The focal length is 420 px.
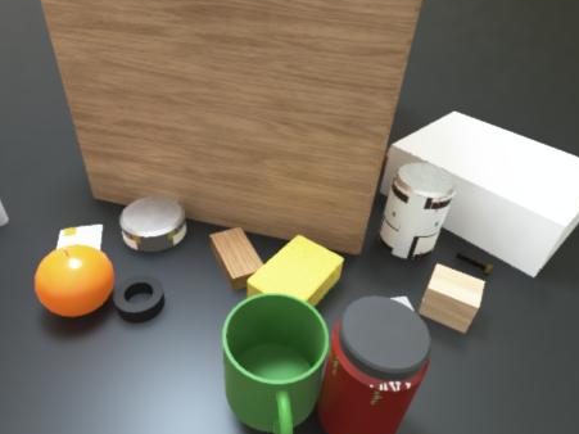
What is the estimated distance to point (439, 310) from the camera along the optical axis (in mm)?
480

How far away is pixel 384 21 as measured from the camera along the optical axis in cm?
38.6

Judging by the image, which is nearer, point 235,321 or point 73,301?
point 235,321

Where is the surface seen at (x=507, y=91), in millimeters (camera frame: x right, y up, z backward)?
(545, 313, -1067)

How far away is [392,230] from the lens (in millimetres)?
550

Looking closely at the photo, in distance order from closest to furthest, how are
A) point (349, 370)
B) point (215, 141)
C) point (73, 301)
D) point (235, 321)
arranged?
point (349, 370) → point (235, 321) → point (73, 301) → point (215, 141)

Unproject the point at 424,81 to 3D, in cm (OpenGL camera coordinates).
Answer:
(34.7, 35.0, -108.9)

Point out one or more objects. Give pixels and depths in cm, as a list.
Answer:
- block [235,257]: 51.4 cm
- can [153,224]: 53.1 cm
- mug [274,353]: 43.6 cm

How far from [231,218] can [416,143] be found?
0.984 ft

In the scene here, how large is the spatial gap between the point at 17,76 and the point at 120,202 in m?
0.613

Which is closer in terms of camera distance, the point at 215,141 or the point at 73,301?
the point at 73,301

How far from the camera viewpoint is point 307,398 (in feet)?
1.193

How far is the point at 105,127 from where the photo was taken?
0.533 meters

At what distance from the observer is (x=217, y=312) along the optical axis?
0.475m

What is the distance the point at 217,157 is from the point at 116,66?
0.158 m

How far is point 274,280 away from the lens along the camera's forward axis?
1.524 ft

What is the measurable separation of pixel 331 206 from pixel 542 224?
25.3 cm

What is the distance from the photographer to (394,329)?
31.8 centimetres
